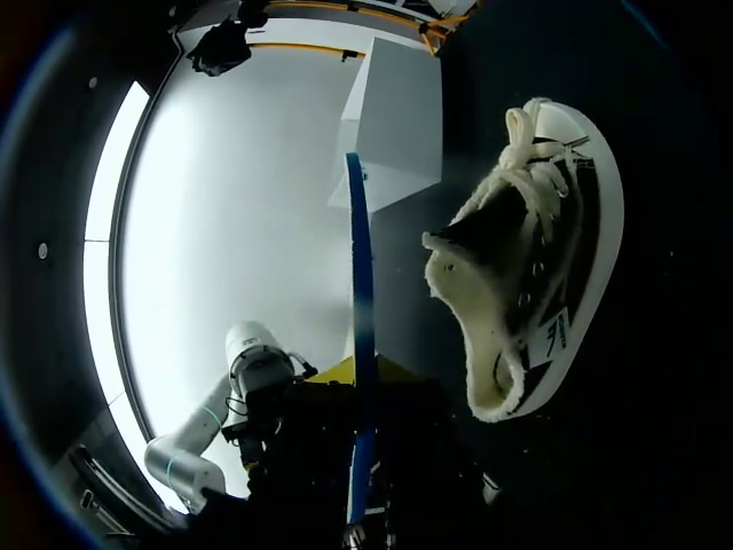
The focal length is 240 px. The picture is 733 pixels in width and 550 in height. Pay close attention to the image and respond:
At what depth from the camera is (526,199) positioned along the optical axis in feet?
0.352

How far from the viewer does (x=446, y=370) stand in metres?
0.296

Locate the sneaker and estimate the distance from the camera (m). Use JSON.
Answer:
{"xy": [540, 264], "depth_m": 0.103}

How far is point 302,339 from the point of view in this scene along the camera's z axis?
154.5 centimetres

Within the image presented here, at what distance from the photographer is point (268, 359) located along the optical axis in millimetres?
281

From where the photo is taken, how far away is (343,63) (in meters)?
1.311

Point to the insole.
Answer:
(359,345)

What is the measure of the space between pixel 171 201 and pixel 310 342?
4.663 ft

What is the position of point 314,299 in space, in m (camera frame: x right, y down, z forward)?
(-0.334, 0.183, 1.526)

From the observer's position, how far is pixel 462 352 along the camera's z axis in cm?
27.1

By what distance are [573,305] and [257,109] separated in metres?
1.857

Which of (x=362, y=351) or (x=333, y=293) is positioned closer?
(x=362, y=351)

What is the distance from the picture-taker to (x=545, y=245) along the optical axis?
0.103 meters

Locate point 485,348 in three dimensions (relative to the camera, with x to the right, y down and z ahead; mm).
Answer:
(99, 65, 177)

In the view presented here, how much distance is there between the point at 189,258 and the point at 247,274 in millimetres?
453

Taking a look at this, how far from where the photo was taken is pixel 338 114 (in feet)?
4.576

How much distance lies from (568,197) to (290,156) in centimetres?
158.2

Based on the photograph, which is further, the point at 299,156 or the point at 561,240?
the point at 299,156

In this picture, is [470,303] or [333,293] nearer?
[470,303]
